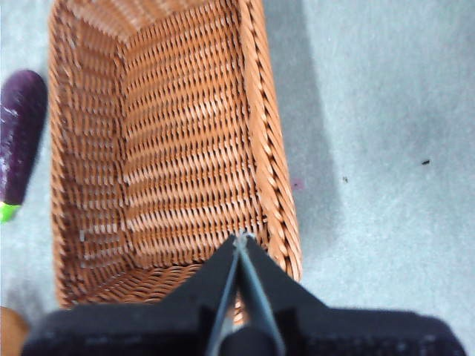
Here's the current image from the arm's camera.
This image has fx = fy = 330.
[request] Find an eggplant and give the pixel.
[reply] <20, 139>
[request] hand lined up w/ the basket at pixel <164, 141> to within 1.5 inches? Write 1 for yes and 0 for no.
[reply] 0
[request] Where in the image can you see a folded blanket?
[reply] This photo doesn't show any folded blanket.
